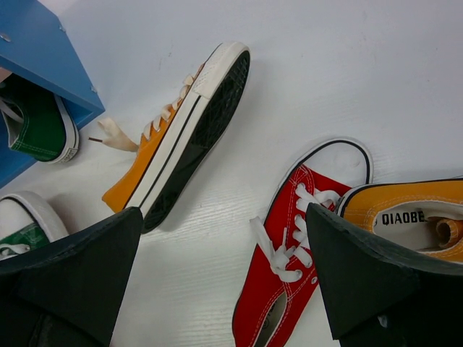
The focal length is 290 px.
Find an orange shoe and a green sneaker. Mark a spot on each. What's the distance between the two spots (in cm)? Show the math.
Orange shoe: pixel (177, 140), depth ≈ 28.8 cm
Green sneaker: pixel (42, 130), depth ≈ 35.6 cm
Gap across the image ≈ 18.5 cm
Depth gap = 35.6 − 28.8 = 6.8 cm
Distance = √(gap across the image² + depth gap²) = √(18.5² + 6.8²) = 19.7 cm
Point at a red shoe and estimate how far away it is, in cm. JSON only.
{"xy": [282, 281], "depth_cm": 25.7}
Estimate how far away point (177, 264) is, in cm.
35.5
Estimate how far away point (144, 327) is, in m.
0.354
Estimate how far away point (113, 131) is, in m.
0.311
